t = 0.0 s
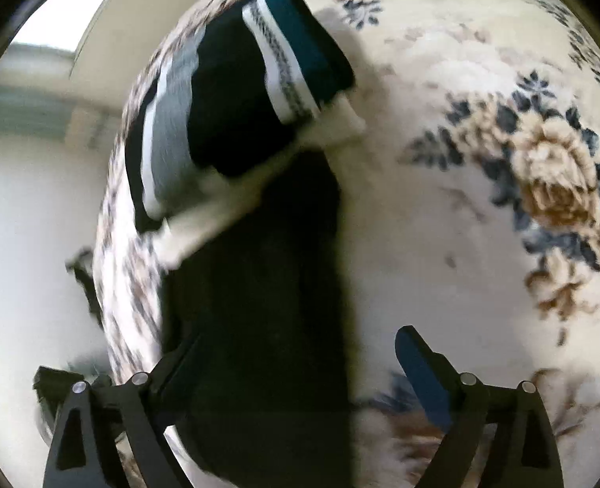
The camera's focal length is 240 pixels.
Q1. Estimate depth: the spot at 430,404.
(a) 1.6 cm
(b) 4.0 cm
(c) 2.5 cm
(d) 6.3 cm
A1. d

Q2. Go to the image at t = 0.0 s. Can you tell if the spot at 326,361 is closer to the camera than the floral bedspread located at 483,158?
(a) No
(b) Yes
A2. a

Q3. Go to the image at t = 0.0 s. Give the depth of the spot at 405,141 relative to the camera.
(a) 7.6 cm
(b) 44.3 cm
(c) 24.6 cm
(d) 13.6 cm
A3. d

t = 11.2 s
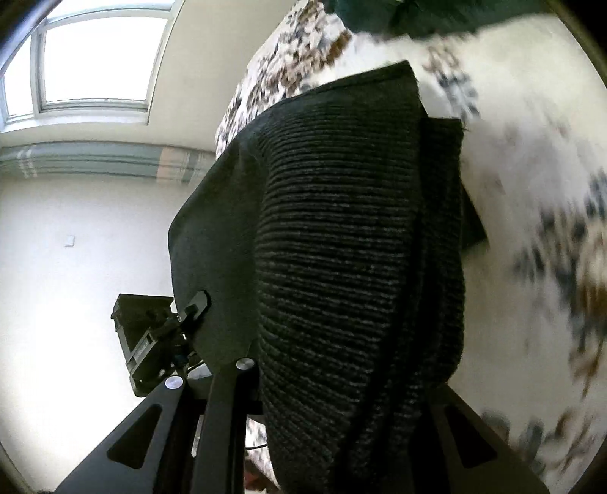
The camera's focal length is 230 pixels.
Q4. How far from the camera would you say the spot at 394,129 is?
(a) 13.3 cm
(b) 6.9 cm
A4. b

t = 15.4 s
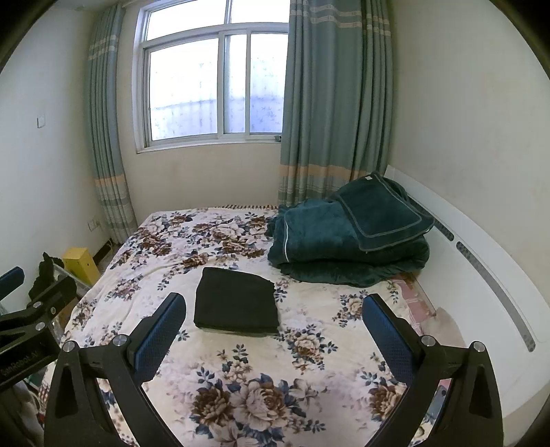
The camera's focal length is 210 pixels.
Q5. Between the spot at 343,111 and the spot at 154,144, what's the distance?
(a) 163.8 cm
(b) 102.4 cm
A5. a

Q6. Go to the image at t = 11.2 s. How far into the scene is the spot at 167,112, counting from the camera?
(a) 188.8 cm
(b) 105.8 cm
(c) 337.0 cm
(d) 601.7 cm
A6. b

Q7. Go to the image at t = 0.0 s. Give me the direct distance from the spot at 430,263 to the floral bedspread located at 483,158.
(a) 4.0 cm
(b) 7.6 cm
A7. b

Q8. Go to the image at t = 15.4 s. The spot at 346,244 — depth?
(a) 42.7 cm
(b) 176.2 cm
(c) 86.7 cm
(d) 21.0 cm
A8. c

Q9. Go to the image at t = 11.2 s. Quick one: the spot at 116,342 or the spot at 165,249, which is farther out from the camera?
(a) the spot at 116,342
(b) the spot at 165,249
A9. b

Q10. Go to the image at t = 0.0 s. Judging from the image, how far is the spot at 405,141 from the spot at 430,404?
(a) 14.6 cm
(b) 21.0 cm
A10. a

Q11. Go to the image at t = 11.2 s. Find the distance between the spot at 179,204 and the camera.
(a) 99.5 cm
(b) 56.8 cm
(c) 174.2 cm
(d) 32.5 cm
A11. c

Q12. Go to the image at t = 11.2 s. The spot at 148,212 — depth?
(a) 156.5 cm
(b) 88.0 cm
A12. a

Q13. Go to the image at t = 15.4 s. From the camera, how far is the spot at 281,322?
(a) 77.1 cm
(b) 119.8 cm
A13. a

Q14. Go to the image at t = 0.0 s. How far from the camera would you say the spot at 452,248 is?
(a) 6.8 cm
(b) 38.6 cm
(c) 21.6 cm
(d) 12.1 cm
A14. d

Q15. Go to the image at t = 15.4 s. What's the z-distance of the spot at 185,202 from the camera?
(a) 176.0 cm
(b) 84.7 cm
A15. a

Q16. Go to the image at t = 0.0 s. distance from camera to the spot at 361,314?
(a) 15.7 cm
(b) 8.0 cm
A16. a

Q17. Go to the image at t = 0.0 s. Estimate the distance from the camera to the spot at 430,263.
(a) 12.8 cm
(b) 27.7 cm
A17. a

